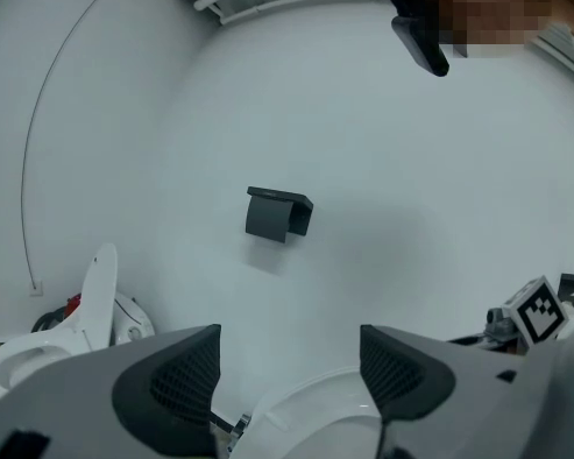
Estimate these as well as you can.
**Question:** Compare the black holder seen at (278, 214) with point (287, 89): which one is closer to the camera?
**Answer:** the black holder seen at (278, 214)

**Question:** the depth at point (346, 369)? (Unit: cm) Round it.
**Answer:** approx. 21 centimeters

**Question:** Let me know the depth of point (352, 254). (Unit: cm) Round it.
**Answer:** approx. 47 centimeters

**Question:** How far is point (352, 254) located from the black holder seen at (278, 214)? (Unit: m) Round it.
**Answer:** approx. 0.23 meters

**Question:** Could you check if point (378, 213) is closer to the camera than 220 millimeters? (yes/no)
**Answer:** no

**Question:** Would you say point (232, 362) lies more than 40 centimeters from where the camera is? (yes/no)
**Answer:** yes

